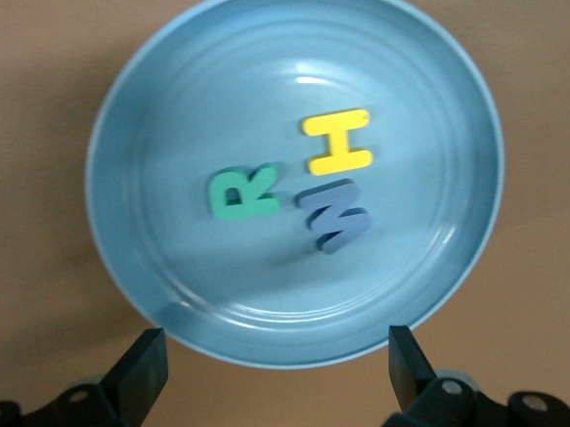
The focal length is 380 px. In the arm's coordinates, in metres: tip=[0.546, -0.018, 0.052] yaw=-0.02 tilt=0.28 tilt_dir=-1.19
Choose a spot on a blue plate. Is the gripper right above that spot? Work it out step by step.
Blue plate: at (146, 279)
Spot straight below the gripper: (272, 266)
Error right in the picture ~ -0.064 m
Error up in the picture ~ 0.006 m (as if seen from straight overhead; perspective puts the point's pixel below the landing spot)
Picture right, in the arm's axes = (cos(yaw), sin(yaw)) = (cos(-0.02), sin(-0.02)) = (1.000, -0.020)
Picture up, in the arm's axes = (-sin(yaw), cos(yaw)) = (0.020, 1.000)
Move = error right * picture right + error up * picture up = -0.064 * (1.000, -0.020) + 0.006 * (0.020, 1.000) = (-0.064, 0.007) m
Goal = tip + move = (0.546, -0.018) + (-0.064, 0.007) = (0.482, -0.011) m
Distance to move = sqrt((-0.064)**2 + 0.007**2) = 0.064 m
Lined up (within 0.02 m)? 0.064 >= 0.02, so no
